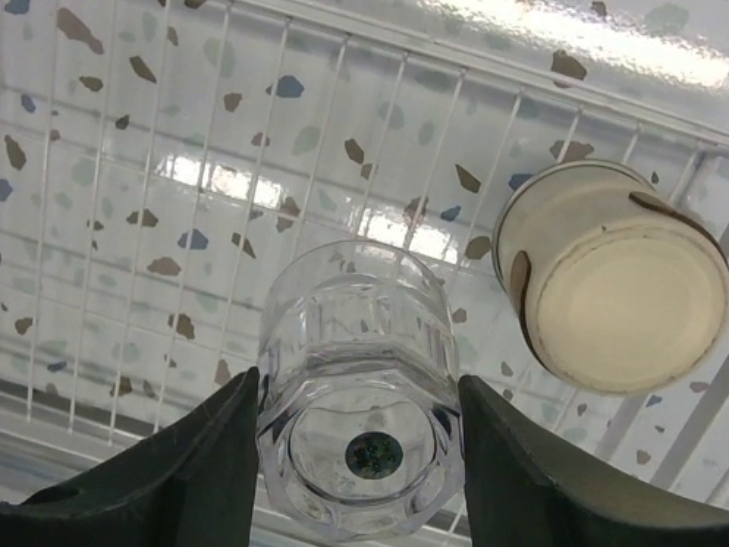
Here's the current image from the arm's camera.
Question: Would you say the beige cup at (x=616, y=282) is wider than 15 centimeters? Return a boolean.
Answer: false

